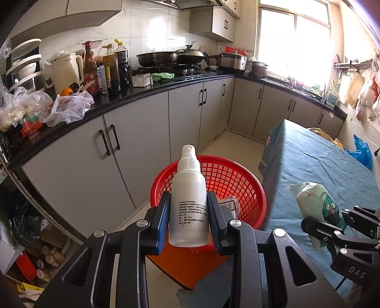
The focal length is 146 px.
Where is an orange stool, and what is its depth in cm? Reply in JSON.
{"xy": [185, 261], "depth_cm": 28.9}
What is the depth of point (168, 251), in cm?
30.6
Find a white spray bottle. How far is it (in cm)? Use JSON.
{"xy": [189, 201], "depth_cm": 10.1}
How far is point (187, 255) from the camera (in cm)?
29.9
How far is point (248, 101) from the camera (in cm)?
153.6
